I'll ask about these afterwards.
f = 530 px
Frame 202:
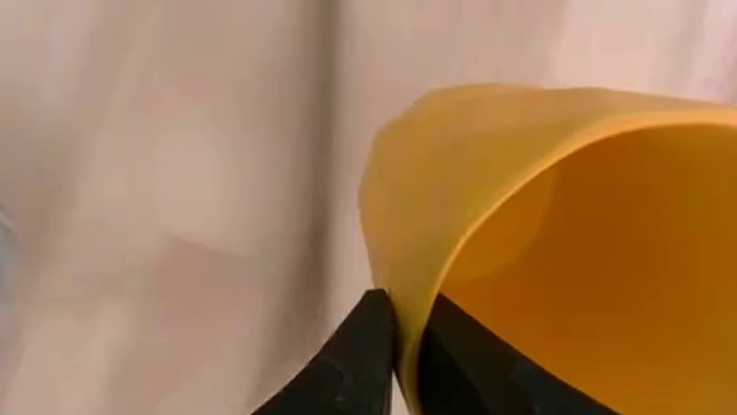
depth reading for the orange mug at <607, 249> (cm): 15.2
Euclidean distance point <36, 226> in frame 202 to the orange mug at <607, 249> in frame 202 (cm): 23.6
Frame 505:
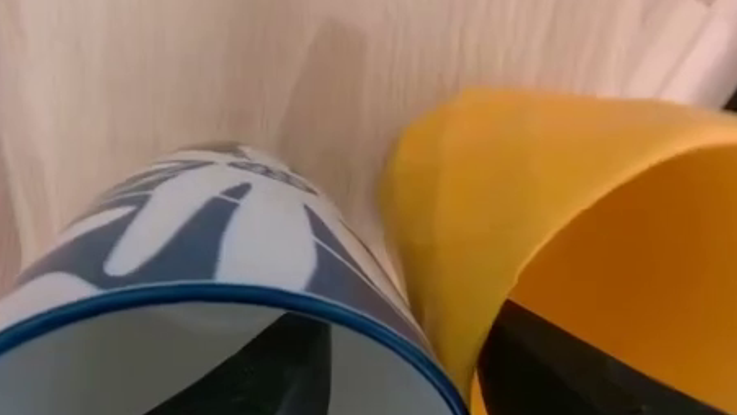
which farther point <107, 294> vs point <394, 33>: point <394, 33>
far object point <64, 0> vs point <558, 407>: point <64, 0>
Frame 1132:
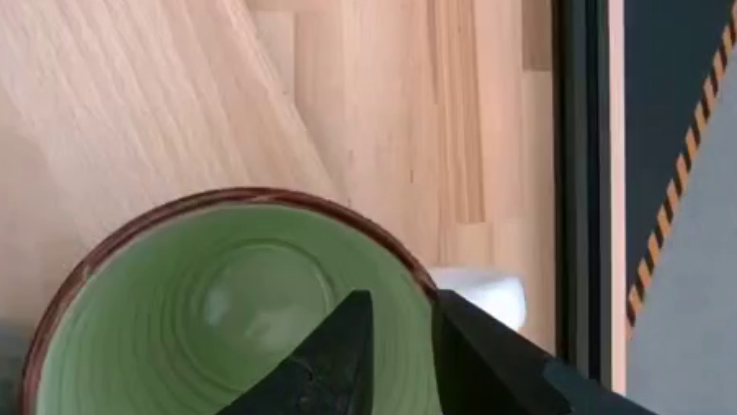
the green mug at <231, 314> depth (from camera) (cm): 18.8
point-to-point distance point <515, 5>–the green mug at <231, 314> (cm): 20.9
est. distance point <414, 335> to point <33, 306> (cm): 15.9
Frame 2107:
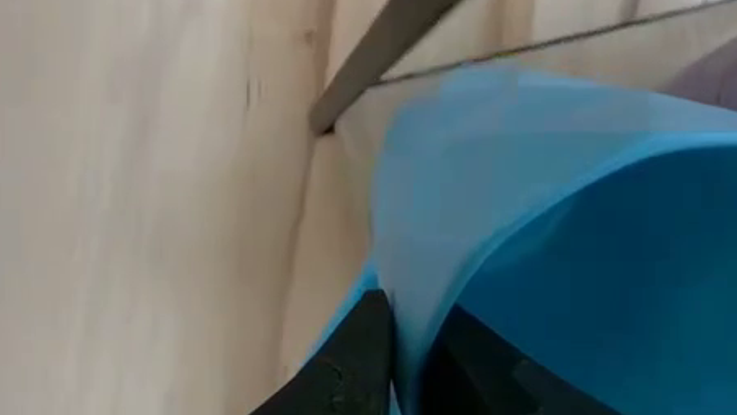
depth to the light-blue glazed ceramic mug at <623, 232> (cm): 15.0
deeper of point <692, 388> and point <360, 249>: point <360, 249>
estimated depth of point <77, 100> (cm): 20.8
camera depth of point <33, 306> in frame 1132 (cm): 19.7
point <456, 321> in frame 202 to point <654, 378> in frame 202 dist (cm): 7.9
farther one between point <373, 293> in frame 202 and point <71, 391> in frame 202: point <71, 391> in frame 202
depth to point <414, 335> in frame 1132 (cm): 11.7
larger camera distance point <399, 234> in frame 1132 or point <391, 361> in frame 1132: point <399, 234> in frame 1132
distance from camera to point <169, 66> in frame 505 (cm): 17.6
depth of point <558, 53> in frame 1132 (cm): 28.2
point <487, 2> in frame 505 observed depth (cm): 18.8
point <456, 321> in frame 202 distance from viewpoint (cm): 8.9
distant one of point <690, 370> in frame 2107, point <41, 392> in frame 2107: point <41, 392> in frame 2107
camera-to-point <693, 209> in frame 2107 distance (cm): 13.7
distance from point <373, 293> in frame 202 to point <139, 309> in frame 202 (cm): 20.6
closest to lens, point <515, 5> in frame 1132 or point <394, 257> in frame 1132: point <394, 257> in frame 1132
